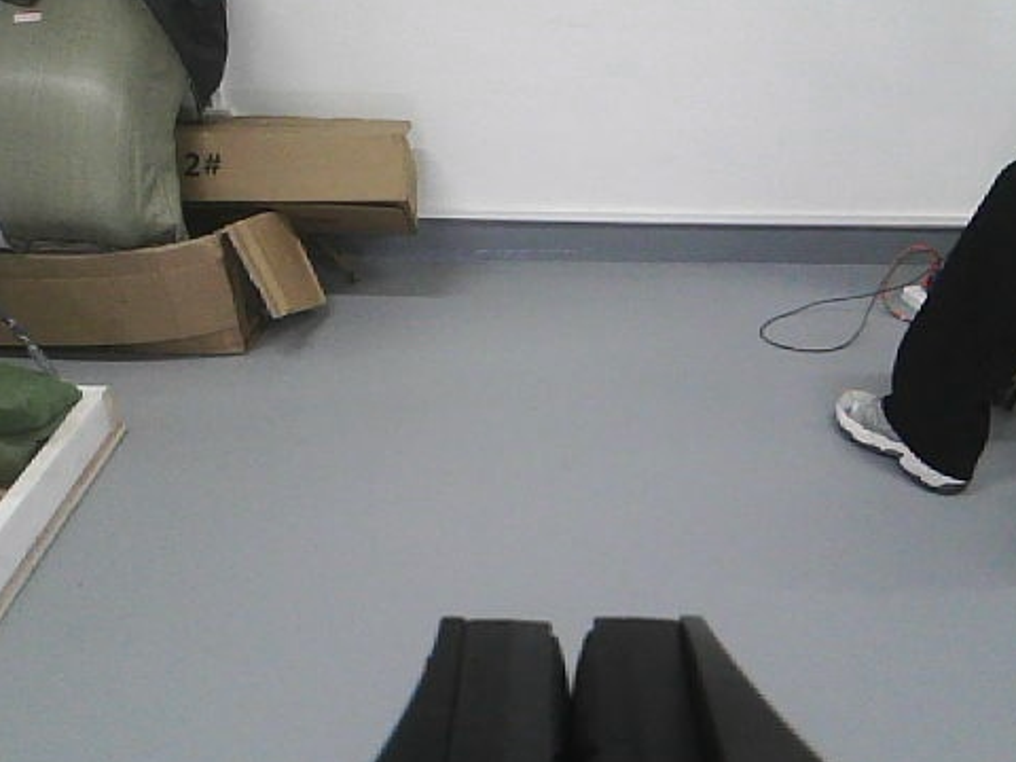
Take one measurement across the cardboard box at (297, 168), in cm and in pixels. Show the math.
Physical span ≈ 24.3 cm
Opposite edges: (296, 225), (298, 119)
Span in pixels = √((298 - 296)² + (225 - 119)²) = 106 px
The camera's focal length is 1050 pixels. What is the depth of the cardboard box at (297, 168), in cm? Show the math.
Depth = focal length × physical span / span in pixels = 1050 × 24.3 / 106 = 240.7 cm
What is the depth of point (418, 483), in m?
1.807
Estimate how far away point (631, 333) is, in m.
2.361
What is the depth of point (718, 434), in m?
1.973
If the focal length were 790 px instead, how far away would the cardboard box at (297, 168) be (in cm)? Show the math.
Depth = focal length × physical span / span in pixels = 790 × 24.3 / 106 = 181.1 cm
